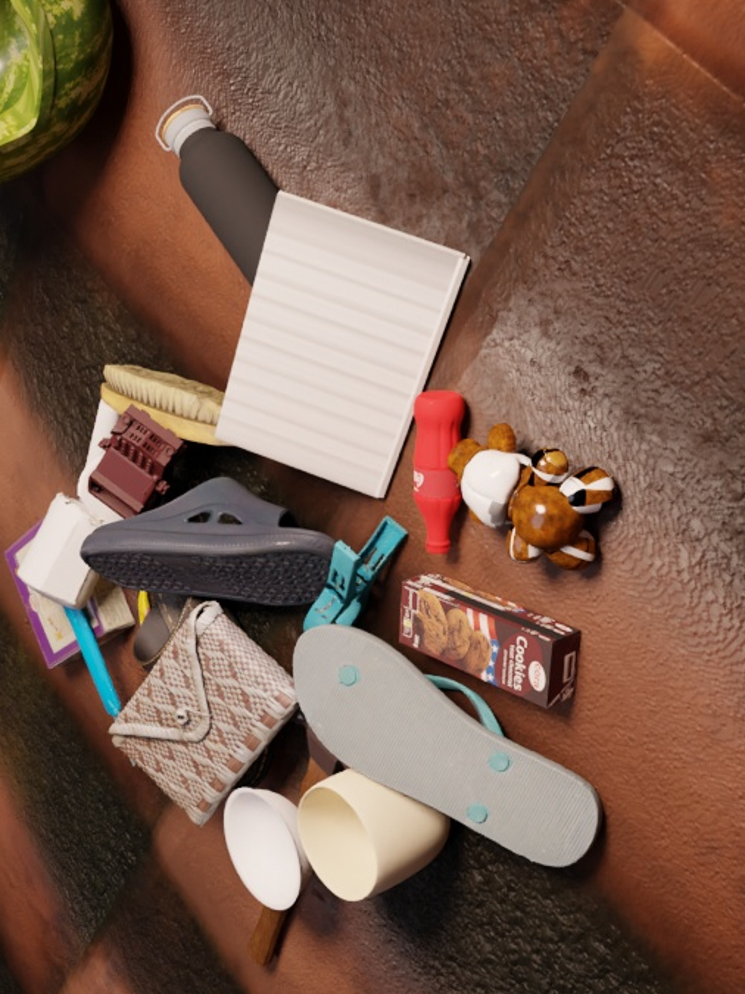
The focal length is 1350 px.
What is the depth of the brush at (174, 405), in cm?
120.8
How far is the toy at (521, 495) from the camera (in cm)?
92.0
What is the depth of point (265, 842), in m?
1.176
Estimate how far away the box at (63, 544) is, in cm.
133.8
